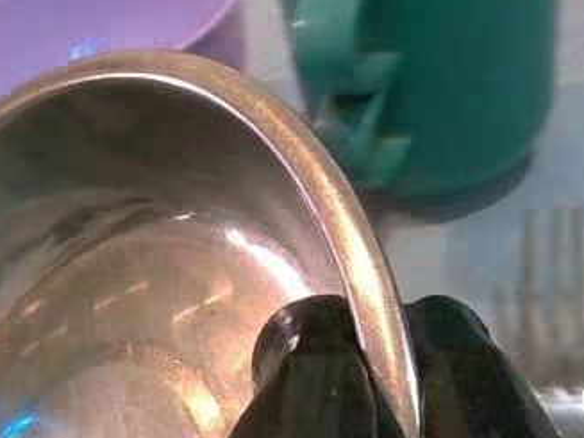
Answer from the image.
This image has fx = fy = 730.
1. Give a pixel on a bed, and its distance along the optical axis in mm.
bed not visible
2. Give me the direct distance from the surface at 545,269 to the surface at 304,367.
approx. 123 millimeters
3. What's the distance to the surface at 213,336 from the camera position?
approx. 131 millimeters
